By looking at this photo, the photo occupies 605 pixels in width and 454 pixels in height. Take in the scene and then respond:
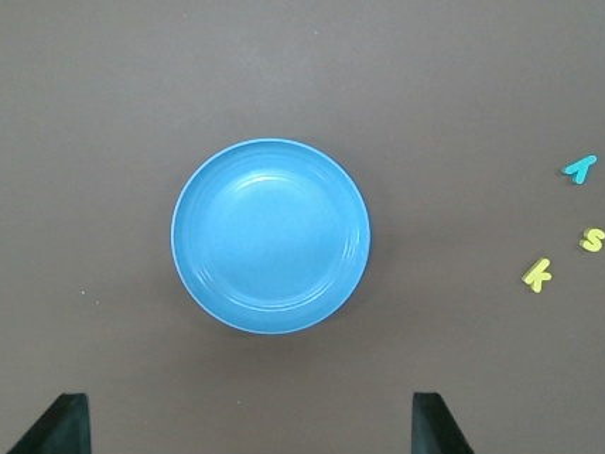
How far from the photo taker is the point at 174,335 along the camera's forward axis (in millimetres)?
581

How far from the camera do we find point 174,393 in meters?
0.591

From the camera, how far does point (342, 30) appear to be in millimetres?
541

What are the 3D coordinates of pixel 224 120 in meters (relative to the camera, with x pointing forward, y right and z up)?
(0.550, -0.080, 0.108)

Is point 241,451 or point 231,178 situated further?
point 241,451

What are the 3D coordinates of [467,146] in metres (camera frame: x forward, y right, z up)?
(0.564, 0.169, 0.083)

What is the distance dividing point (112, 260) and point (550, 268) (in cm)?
46.0

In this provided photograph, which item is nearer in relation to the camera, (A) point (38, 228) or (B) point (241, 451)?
(A) point (38, 228)

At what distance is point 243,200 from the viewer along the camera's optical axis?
0.556 m

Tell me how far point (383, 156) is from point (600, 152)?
0.226 metres

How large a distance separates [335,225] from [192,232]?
14.5 cm

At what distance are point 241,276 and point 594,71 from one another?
0.419 metres

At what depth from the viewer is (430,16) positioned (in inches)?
21.36

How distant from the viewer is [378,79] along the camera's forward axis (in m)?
0.550

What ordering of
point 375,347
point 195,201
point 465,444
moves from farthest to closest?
point 375,347, point 195,201, point 465,444

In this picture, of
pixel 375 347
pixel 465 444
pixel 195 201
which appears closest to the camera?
pixel 465 444

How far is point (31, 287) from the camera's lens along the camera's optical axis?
1.859ft

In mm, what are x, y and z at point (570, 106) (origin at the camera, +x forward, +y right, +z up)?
(563, 275, 124)

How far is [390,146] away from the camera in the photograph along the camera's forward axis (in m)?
0.561

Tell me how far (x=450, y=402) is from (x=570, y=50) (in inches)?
15.34

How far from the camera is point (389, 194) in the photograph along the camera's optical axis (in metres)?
0.568

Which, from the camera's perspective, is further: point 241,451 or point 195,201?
point 241,451

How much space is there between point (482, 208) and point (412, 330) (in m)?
0.148
